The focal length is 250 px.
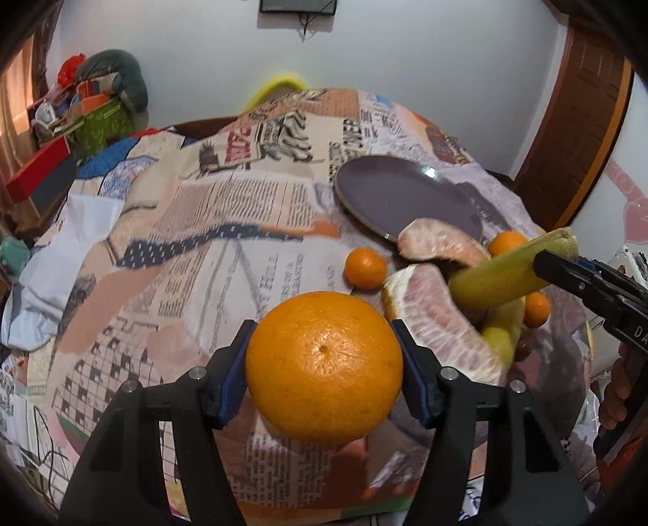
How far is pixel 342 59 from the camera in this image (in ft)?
3.613

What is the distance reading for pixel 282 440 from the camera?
4.52 inches

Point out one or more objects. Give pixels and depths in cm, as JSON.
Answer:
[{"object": "patterned bed cover", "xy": [202, 227], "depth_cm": 23.3}]

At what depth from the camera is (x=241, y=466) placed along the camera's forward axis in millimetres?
101

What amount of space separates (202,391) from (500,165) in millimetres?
2629

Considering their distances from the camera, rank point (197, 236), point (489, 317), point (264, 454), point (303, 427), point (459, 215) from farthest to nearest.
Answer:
point (459, 215) → point (197, 236) → point (489, 317) → point (264, 454) → point (303, 427)

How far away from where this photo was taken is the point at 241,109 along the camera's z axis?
1.252 m

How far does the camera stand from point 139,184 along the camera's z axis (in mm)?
277

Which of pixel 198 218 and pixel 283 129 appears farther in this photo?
pixel 283 129

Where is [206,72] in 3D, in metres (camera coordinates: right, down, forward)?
(-0.681, -1.092, 1.008)

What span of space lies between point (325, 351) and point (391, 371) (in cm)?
2.6

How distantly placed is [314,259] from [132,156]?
86.2 centimetres

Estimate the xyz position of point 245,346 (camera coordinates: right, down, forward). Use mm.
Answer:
(-32, 35, 94)

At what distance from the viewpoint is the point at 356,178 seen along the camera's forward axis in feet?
0.983

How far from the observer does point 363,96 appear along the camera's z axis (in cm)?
60.5

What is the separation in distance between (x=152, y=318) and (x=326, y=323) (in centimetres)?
15.5

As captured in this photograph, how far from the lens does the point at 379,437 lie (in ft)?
0.389
